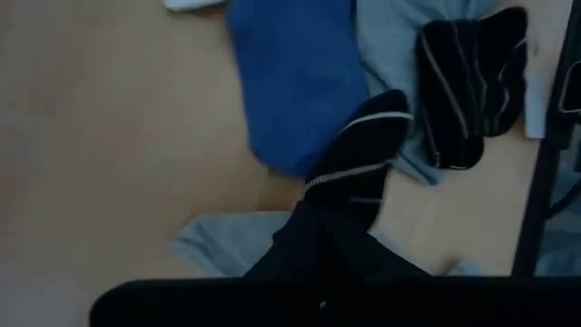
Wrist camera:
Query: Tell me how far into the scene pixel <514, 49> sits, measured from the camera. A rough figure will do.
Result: Roughly 8 in from the viewpoint.
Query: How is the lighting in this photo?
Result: Dim and dark
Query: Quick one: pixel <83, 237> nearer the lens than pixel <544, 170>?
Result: yes
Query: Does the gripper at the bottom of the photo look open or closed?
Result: The gripper looks closed, with its dark fingers together.
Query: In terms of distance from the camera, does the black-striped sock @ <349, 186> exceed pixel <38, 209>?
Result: no
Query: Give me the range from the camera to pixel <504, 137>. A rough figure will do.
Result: It's about 9 in away.
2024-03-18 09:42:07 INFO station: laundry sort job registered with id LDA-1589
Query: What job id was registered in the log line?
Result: The registered job id is LDA-1589.
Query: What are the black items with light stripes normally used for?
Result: Covering the feet
